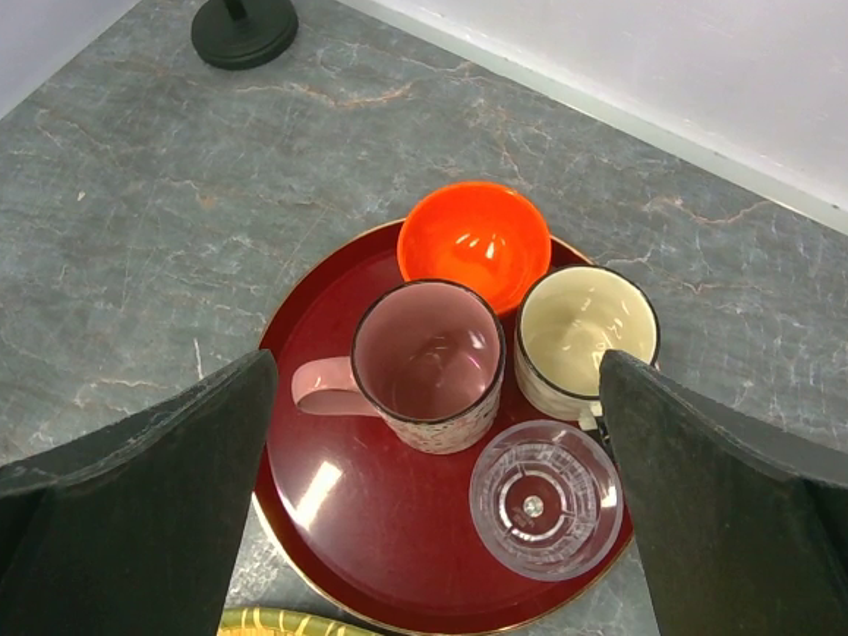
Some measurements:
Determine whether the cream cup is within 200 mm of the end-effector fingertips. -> No
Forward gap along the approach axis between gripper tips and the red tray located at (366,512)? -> 58 mm
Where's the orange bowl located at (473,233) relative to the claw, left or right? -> Right
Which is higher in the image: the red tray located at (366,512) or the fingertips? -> The fingertips
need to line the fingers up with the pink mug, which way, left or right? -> Left
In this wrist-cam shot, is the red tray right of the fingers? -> No
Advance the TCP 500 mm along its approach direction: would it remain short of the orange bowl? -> No
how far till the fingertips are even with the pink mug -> 151 mm
